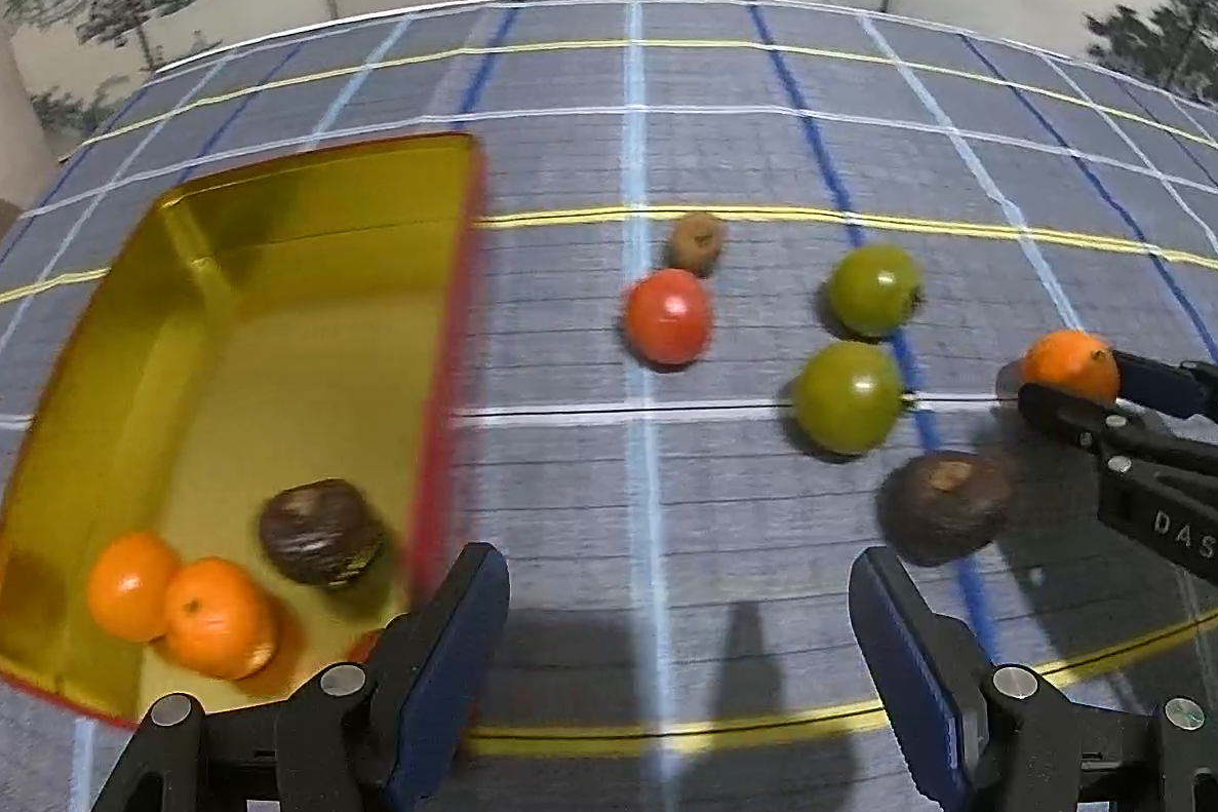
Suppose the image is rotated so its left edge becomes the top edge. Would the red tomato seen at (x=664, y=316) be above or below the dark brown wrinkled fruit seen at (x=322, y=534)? below
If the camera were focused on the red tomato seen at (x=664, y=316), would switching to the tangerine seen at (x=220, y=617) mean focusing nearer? yes
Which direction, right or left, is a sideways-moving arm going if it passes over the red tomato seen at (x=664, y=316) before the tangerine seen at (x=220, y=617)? left
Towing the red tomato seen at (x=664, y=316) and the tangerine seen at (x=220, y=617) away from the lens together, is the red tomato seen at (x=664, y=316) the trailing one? no
